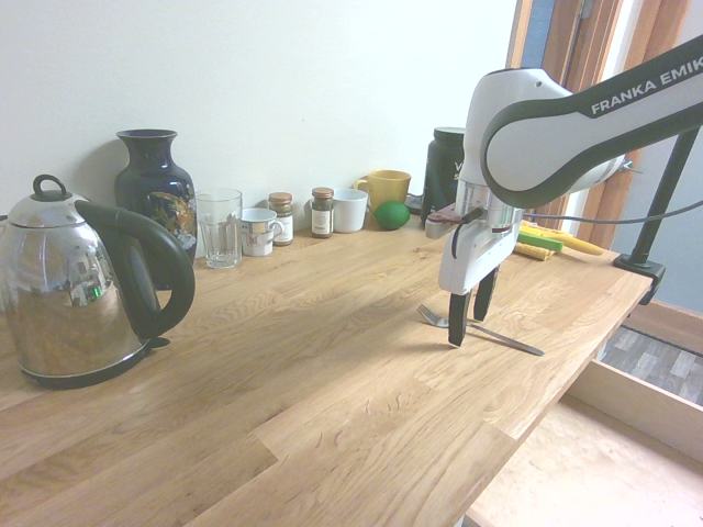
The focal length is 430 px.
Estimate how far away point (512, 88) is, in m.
0.473
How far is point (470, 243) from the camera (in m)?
0.498
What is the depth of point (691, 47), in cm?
30.6
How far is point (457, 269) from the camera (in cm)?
51.0
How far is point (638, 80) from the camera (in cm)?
32.8
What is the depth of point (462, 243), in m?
0.501
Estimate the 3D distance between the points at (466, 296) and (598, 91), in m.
0.283
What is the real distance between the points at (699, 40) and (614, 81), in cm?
5.4
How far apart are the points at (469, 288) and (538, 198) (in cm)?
18.2
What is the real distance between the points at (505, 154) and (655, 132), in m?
0.113
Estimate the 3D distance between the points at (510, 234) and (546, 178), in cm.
24.6
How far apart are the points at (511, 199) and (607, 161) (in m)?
0.106
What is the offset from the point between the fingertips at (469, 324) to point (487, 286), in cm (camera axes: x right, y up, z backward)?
2.9, 5.7, -0.8
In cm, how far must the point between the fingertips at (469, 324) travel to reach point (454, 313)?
6.8
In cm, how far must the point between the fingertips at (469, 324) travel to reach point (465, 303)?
8.6
